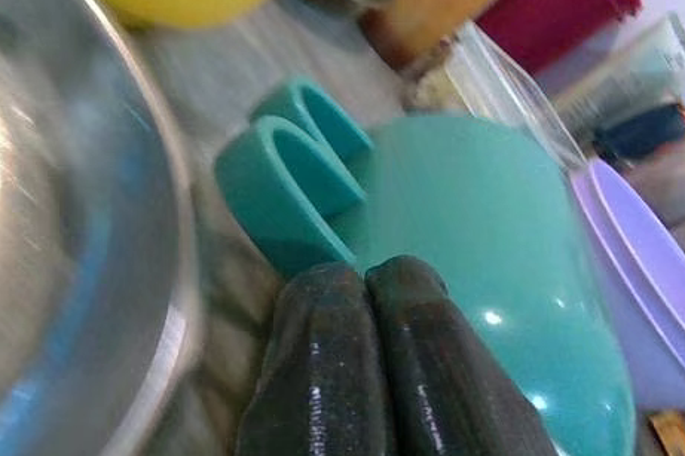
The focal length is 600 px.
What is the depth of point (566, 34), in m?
0.565
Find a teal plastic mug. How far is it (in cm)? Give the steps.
Pixel: (461, 193)
Edges: (268, 99), (627, 373)
Size in pixels = √((627 − 268)² + (373 − 99)²) = 452 px
Physical size ≈ 10.5 cm
Depth = focal length × physical size ÷ size in pixels = 600 × 10.5 ÷ 452 = 13.9 cm
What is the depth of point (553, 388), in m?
0.122
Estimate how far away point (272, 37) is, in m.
0.289
